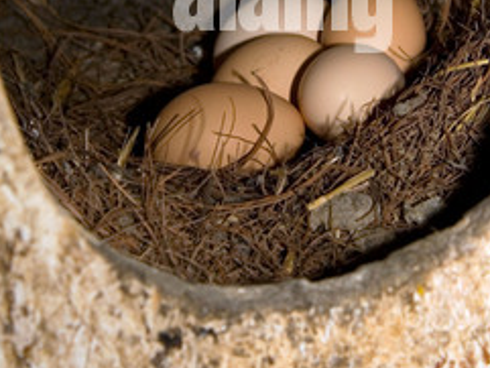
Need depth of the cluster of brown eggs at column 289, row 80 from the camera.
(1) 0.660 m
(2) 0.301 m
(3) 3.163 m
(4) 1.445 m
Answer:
1
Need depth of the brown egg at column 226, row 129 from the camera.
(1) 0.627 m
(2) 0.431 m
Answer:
1
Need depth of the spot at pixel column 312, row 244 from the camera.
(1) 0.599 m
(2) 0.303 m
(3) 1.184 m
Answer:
1
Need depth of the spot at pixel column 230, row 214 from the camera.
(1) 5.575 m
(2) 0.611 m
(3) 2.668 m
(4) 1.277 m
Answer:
2
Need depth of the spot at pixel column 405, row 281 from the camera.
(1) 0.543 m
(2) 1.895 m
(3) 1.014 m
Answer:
1
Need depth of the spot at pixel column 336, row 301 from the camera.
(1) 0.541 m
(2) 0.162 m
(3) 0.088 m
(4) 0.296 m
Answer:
1
